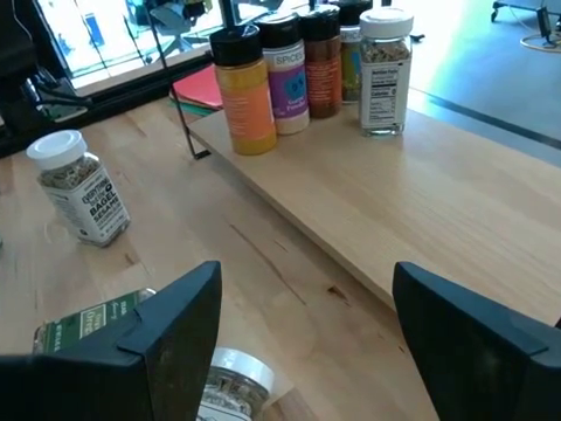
After a horizontal flip of the image, would the black lid at (235, 41) sit on the right side of the spice jar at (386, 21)?
A. yes
B. no
A
If the camera pans left, will the spice jar drift toward the middle of the frame?
A. no
B. yes
A
If this image were rotated 180 degrees, which side of the pale lid at (55, 150) would the gripper be on, left or right?
A. left
B. right
A
After turning the picture upside down, would the pale lid at (55, 150) end up nearer the top edge than the spice jar?
A. yes
B. no
A
In standard image coordinates, where y grows downward, which of the pale lid at (55, 150) or the black lid at (235, 41) has the larger y value?
A. the black lid
B. the pale lid
B
Someone behind the camera has a finger on the black lid at (235, 41). Should I tell them to slide it left or right to reach the pale lid at (55, 150)?
A. left
B. right
A
